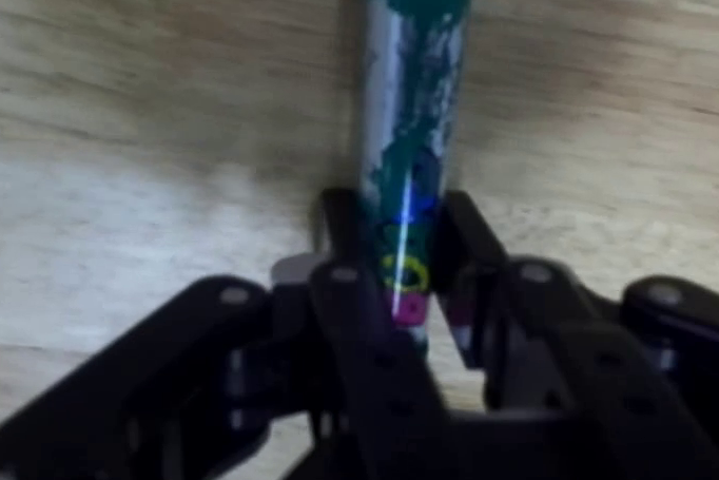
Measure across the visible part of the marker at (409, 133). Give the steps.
True size ≈ 1.7 cm
Endpoints: (358, 131), (450, 136)
Apparent size = sqrt((450 - 358)^2 + (136 - 131)^2) = 92 px
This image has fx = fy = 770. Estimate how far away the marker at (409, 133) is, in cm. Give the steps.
Depth = focal length * true size / apparent size = 770 * 1.7 / 92 = 14.2 cm
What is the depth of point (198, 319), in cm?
11.3
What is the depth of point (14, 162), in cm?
15.6
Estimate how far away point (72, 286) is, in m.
0.17
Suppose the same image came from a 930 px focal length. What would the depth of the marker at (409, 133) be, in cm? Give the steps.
Depth = focal length * true size / apparent size = 930 * 1.7 / 92 = 17.2 cm
